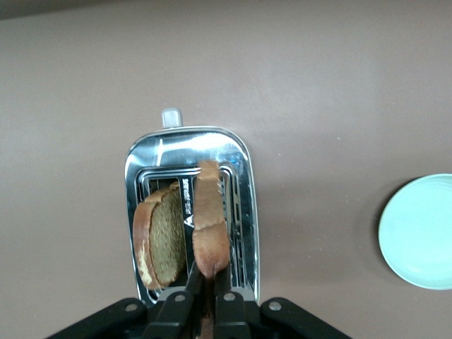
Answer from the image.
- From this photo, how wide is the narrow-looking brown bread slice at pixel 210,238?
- 1.8 centimetres.
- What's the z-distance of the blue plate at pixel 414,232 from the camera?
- 47.4 centimetres.
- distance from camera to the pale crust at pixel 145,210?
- 28.6 centimetres.
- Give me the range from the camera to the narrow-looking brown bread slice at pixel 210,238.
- 14.7 centimetres.
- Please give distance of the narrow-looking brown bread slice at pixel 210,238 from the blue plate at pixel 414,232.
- 47.4 centimetres.
